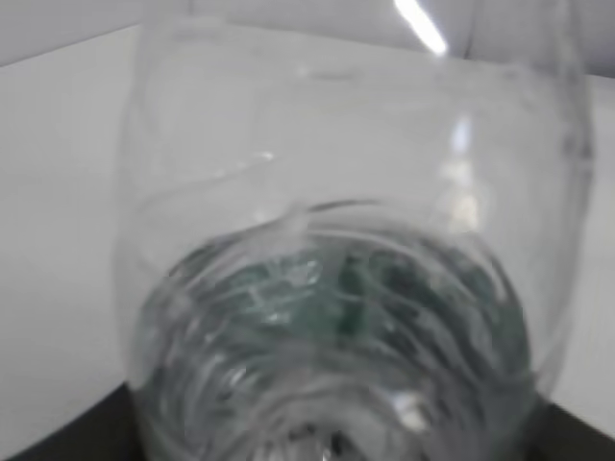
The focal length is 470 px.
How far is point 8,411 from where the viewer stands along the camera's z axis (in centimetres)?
15.3

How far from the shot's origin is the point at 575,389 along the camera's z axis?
17.5cm

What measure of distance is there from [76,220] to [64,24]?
0.275m

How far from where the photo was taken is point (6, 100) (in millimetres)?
344

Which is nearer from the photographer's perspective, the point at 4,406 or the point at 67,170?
the point at 4,406

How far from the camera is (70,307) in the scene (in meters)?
0.192

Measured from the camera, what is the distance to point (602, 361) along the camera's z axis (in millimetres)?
185

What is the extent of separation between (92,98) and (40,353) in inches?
9.39

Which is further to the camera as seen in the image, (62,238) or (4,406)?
(62,238)

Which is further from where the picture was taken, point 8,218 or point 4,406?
point 8,218

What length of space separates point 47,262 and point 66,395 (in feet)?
0.240

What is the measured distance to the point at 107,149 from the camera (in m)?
0.298

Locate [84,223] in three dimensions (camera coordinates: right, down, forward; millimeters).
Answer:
(-111, 4, 237)

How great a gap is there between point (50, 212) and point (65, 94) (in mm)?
156

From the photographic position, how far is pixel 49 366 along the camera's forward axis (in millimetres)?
169

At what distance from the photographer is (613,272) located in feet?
0.745

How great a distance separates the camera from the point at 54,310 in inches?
7.46

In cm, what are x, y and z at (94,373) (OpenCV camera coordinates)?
(-7.5, 5.6, 16.8)

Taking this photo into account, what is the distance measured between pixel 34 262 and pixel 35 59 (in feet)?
0.922

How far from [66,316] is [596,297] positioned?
22.7 cm

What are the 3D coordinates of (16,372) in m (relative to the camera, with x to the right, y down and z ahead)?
(-0.101, 0.055, 0.165)
